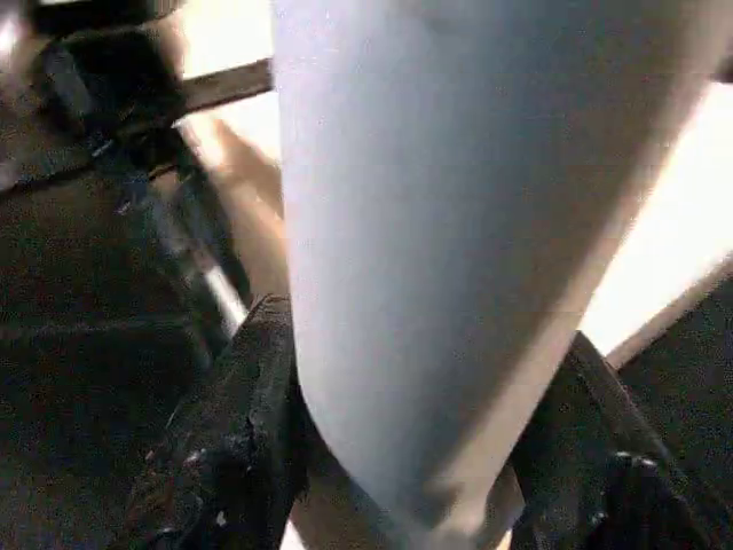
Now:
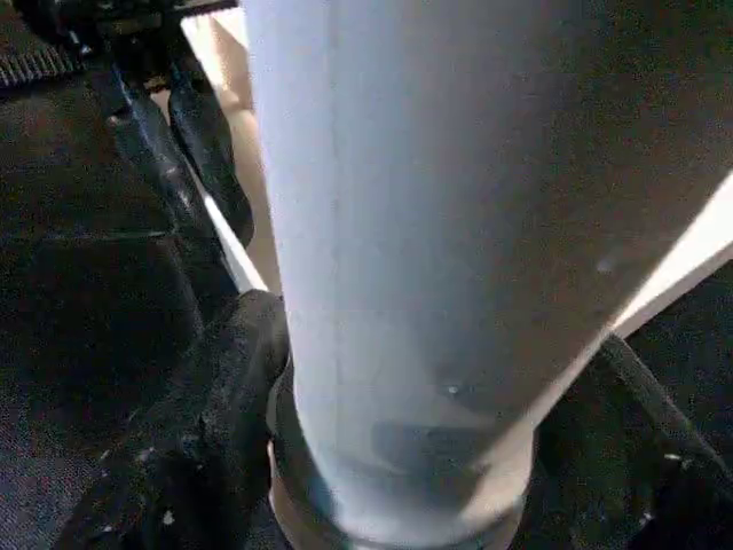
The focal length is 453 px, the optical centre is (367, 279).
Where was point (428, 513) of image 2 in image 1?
out of view
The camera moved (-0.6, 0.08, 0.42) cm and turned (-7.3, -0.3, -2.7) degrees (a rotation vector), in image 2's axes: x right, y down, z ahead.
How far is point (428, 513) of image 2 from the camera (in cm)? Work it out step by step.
Same point in image 1: out of view, so can't triangulate
Estimated depth ≈ 8.3 cm
